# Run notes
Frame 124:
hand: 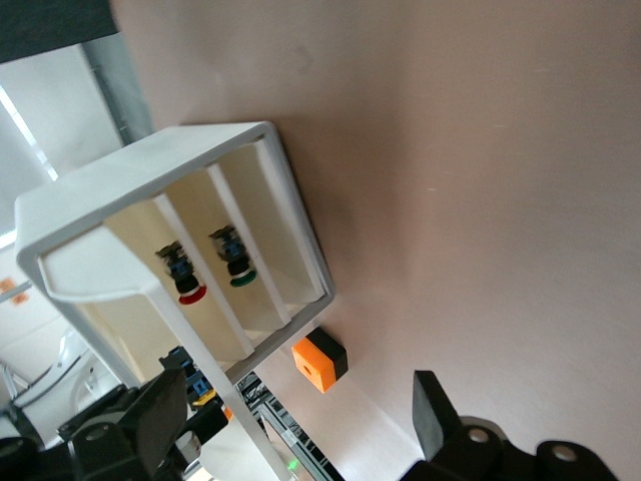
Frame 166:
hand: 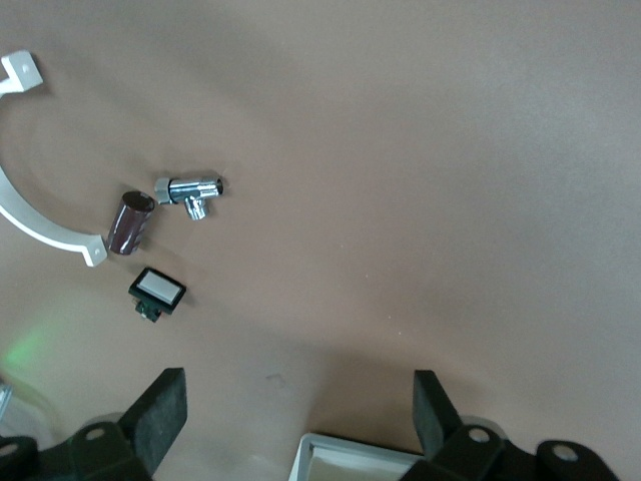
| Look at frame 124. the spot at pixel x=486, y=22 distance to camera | 9.1 inches |
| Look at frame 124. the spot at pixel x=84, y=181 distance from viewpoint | 20.1 inches |
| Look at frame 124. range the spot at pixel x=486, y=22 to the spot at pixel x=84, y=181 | 19.7 inches |
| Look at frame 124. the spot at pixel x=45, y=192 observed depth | 21.4 inches |
